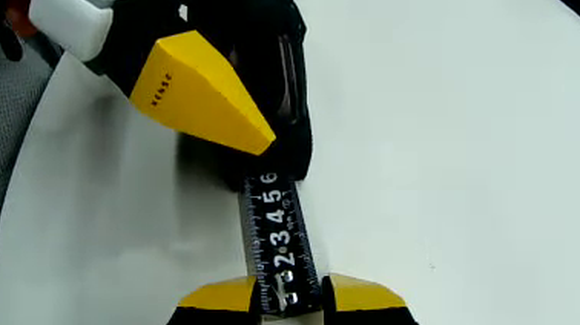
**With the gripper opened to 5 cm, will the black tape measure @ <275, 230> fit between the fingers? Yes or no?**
yes

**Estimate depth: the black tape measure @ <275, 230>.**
approx. 4.9 in

